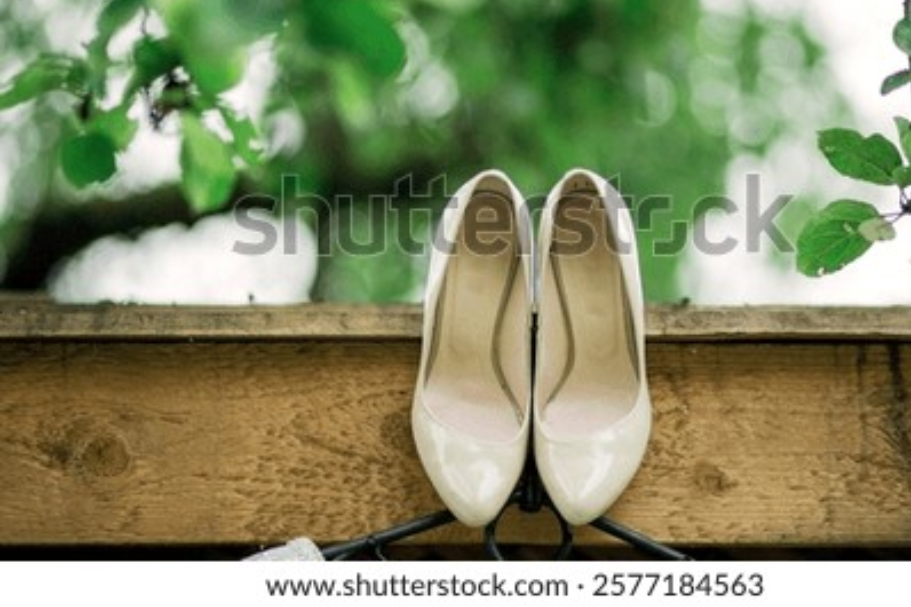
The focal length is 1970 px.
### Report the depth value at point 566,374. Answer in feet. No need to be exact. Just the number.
5

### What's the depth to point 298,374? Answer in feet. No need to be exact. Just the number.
5

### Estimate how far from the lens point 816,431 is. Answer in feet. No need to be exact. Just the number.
5

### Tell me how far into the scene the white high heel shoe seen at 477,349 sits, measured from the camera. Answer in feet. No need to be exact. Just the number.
5

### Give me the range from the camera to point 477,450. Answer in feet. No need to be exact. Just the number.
4

